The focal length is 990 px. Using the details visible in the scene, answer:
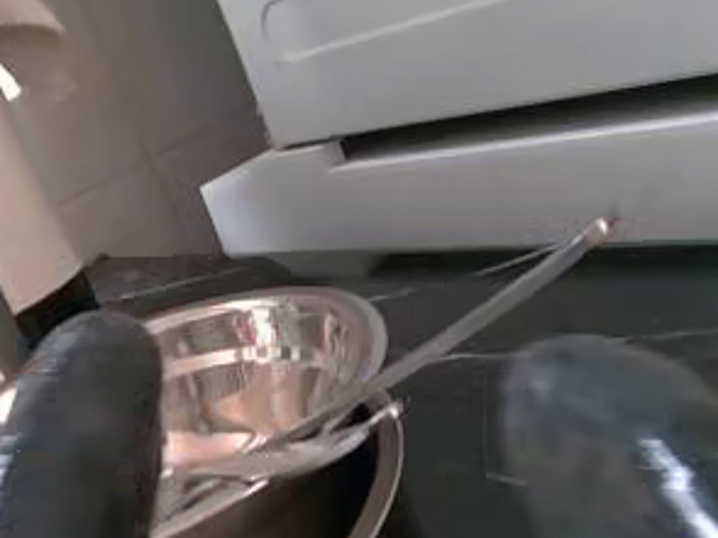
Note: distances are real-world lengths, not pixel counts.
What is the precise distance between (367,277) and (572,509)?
1.253 ft

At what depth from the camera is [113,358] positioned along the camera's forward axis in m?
0.088

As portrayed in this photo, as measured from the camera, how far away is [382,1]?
1.562 ft

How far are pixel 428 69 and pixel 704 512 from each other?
1.365 feet

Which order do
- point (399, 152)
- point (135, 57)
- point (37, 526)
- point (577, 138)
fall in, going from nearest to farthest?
point (37, 526) < point (577, 138) < point (399, 152) < point (135, 57)

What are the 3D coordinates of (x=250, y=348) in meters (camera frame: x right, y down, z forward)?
(-0.030, 0.022, 0.269)

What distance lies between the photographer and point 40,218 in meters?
0.522

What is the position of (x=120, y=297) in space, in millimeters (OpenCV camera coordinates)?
(-143, 16, 584)

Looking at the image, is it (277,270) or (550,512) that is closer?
(550,512)

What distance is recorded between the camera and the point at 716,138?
0.387 m

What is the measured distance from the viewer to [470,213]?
0.488 meters

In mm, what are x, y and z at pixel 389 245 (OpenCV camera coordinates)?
(15, -12, 536)

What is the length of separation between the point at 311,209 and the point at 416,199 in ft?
0.275

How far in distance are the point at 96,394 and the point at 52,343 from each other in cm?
1.5

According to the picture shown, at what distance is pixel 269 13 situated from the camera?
53.5 centimetres

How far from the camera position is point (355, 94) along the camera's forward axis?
0.514 metres

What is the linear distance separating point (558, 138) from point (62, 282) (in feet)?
0.868

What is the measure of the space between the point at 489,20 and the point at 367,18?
0.073m

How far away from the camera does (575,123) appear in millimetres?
434

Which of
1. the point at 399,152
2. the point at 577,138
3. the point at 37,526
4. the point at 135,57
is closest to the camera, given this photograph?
the point at 37,526

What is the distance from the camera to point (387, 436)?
230 millimetres

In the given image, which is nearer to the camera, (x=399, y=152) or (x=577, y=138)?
(x=577, y=138)
